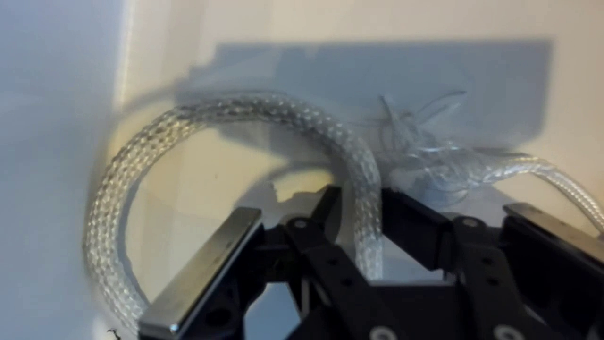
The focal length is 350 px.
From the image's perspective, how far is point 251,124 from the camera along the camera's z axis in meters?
0.163

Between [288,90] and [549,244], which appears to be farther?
[288,90]

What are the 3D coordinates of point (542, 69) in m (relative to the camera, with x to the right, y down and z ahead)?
(0.107, -0.045, 0.154)

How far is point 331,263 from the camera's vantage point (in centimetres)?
9.7

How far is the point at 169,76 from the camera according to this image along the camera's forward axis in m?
0.162

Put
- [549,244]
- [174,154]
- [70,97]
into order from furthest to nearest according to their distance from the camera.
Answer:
[174,154] → [70,97] → [549,244]

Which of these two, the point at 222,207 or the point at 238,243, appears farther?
the point at 222,207

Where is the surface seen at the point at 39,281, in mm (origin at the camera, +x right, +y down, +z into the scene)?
(-115, 49, 152)

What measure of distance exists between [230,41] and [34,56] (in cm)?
7.4

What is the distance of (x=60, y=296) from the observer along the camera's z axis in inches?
6.54

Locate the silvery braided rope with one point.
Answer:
[264,105]

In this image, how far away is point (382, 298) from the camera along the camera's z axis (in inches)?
3.52

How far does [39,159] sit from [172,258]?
7.5cm

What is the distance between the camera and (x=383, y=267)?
0.172 meters

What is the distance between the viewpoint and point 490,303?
3.05 inches

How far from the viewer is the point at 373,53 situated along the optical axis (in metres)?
0.155

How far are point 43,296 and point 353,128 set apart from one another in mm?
160

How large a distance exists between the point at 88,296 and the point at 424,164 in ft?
0.605
